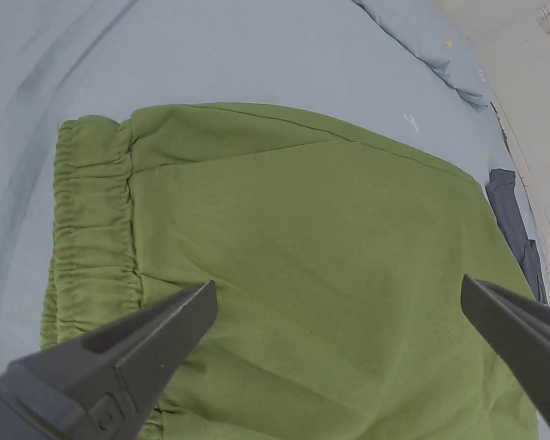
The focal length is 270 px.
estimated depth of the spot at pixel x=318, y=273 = 5.8 inches
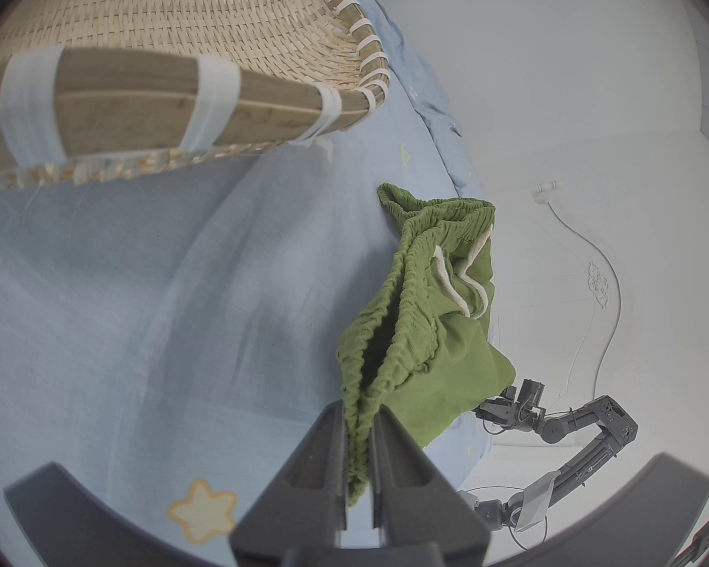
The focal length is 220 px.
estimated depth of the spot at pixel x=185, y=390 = 2.8 inches
